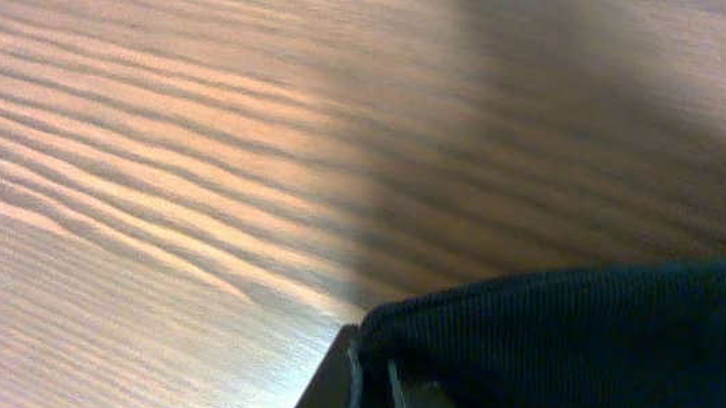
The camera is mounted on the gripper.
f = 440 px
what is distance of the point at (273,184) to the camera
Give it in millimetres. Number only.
168
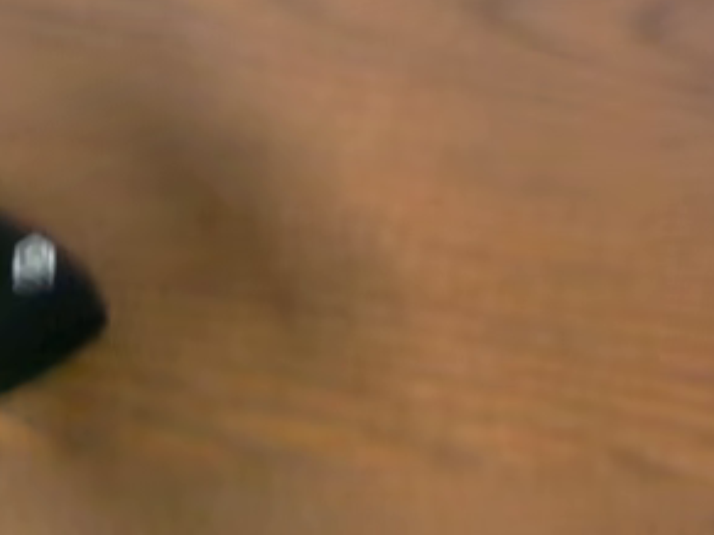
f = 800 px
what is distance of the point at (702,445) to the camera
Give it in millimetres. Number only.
393
